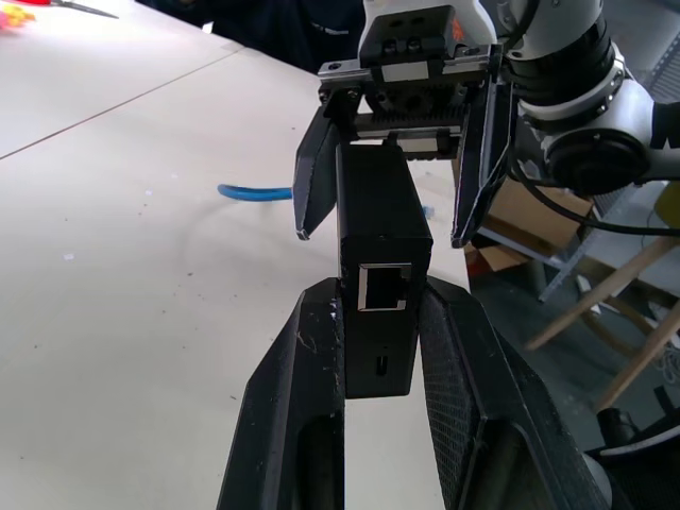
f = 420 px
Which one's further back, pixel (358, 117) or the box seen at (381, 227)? Pixel (358, 117).
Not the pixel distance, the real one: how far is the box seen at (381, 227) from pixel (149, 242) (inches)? 9.0 in.
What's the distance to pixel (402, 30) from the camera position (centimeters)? 15.2 cm.
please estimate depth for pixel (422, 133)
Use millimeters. 165 mm.
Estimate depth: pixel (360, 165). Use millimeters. 117 mm.
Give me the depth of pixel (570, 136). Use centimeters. 25.8 cm.
